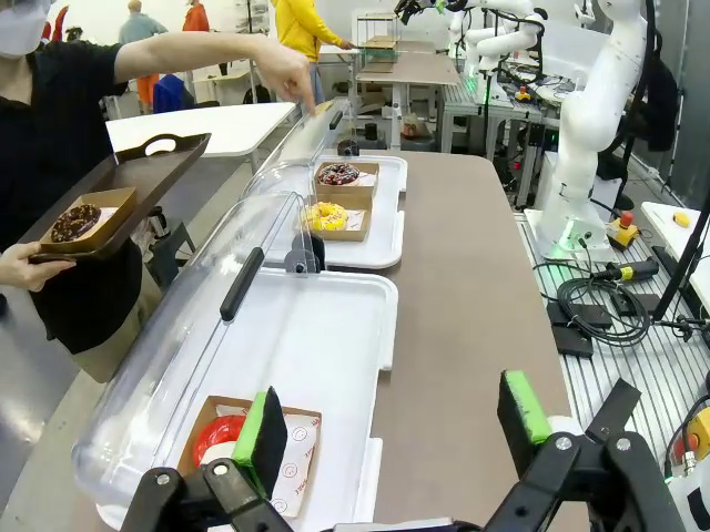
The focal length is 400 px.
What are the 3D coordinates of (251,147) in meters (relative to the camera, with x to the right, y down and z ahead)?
(-0.328, -0.396, 1.218)

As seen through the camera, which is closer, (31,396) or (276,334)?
(276,334)

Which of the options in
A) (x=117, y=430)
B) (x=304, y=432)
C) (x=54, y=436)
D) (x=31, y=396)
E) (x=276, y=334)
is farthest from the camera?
(x=31, y=396)

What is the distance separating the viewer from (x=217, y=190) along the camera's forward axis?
2920mm

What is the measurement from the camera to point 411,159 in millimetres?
1059

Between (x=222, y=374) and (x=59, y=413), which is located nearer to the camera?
(x=222, y=374)

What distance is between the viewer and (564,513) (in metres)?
0.344

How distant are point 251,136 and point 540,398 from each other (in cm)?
119.3

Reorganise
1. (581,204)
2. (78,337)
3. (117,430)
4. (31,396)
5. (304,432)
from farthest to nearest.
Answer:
(31,396), (581,204), (78,337), (304,432), (117,430)

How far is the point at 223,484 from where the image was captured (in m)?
0.088

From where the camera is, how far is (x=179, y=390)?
31.8 centimetres

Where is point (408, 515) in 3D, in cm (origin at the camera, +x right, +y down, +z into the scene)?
(5.7, 25.5, 36.4)

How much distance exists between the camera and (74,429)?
128.2 cm

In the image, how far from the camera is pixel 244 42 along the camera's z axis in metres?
0.562

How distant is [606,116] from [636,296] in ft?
1.365

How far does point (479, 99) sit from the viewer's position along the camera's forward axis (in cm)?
223.8

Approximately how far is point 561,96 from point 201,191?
260.8 centimetres

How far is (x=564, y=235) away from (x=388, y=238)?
1.664ft

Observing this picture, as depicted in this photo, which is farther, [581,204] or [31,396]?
[31,396]

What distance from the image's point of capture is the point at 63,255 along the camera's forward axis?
0.441 m

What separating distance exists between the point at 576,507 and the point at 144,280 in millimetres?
928

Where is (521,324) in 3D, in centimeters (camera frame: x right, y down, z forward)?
(25.7, 8.0, 57.6)

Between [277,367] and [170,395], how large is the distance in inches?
8.21
